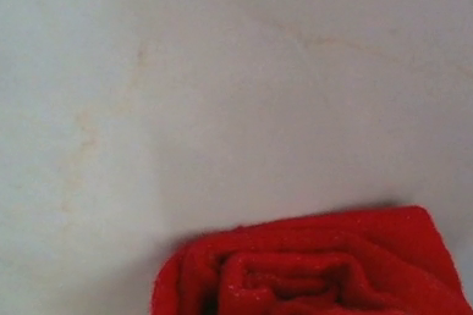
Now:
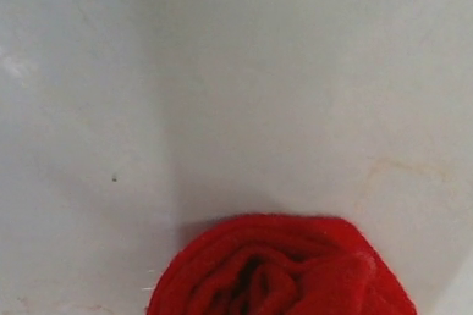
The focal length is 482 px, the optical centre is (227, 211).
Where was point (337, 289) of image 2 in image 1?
moved
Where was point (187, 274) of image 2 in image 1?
moved
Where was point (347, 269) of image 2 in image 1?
moved
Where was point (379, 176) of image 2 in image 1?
out of view
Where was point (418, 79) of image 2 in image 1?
out of view
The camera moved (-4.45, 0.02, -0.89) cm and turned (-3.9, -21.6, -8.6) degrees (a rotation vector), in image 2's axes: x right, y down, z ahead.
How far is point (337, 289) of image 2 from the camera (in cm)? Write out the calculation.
Match in image 1: it moved, so can't triangulate
Estimated depth: about 7.5 cm
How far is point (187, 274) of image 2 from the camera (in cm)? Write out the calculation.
Match in image 1: it moved, so can't triangulate
Estimated depth: about 8.1 cm
